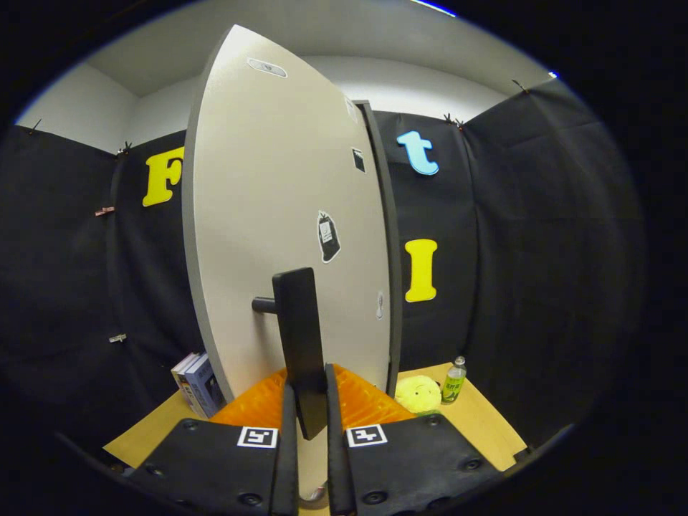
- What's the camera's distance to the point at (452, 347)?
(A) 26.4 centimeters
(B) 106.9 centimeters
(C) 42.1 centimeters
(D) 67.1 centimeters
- C
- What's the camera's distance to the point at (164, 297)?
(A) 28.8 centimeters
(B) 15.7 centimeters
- A
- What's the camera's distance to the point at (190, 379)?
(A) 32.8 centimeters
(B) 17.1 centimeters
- B
